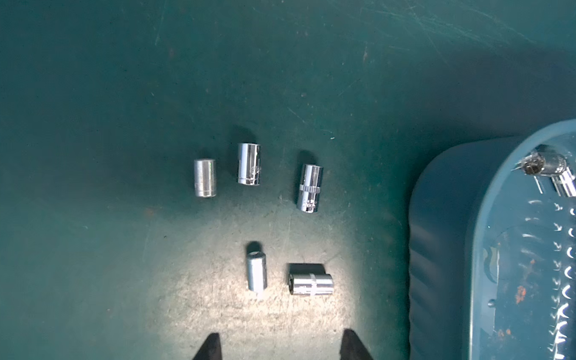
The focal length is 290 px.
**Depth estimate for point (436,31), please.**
0.171 m

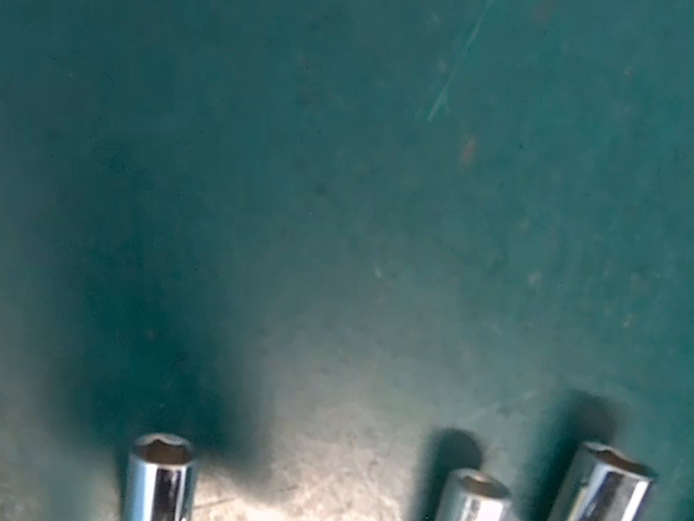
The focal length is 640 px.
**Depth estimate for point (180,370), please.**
0.101 m

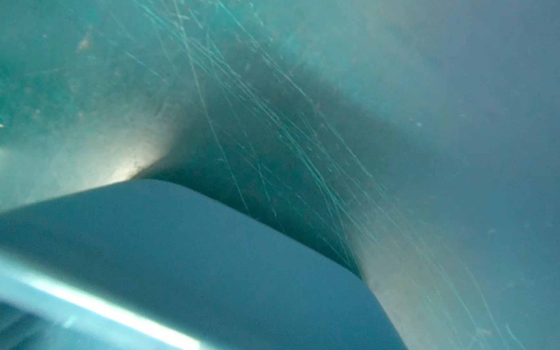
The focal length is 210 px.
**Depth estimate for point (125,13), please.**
0.081 m

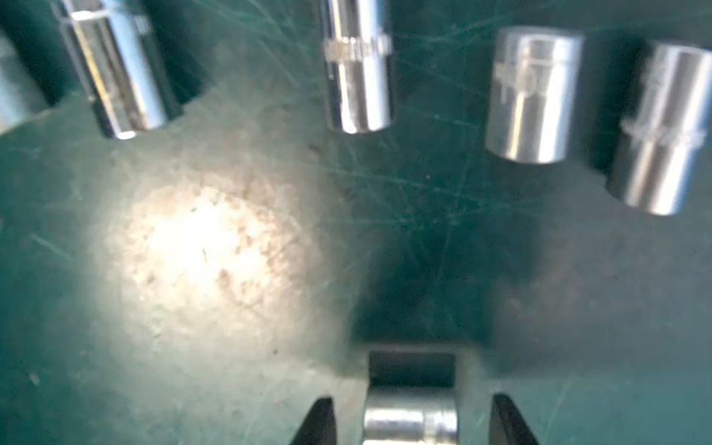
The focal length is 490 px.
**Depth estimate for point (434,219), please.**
0.093 m

